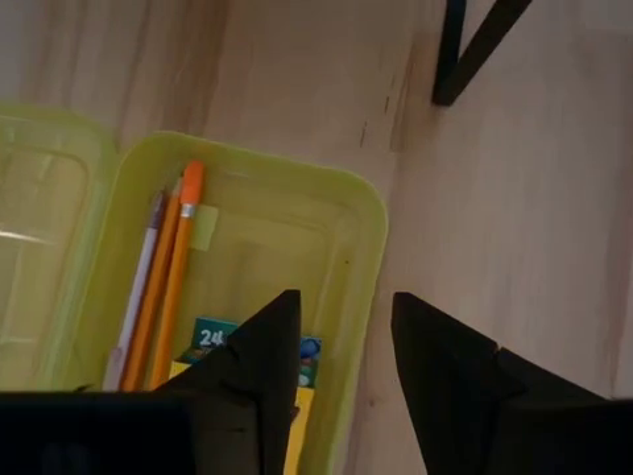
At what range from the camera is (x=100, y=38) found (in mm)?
255

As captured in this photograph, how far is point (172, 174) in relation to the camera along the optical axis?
242mm

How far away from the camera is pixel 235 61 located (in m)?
0.252

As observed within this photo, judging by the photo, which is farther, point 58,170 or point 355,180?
point 58,170

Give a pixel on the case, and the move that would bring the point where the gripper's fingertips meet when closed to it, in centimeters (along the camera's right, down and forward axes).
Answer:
(365, 226), offset (1.8, -2.6, 13.1)

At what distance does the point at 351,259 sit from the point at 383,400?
79 millimetres

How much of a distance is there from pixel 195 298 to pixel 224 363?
18.0cm

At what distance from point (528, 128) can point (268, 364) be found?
0.765 ft

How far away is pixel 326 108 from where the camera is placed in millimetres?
248

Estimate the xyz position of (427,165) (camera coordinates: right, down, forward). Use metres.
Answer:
(0.063, -0.041, 0.244)

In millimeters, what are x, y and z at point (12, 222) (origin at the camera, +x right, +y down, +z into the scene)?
(-177, -9, 245)

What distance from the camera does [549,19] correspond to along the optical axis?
25.0cm

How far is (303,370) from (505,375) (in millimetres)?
162

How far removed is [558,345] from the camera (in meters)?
0.233

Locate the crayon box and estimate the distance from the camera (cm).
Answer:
(206, 330), 23.5 cm

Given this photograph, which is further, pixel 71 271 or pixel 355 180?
pixel 71 271

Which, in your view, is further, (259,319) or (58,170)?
(58,170)

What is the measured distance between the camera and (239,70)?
25.1 cm

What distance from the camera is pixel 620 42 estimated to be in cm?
24.7
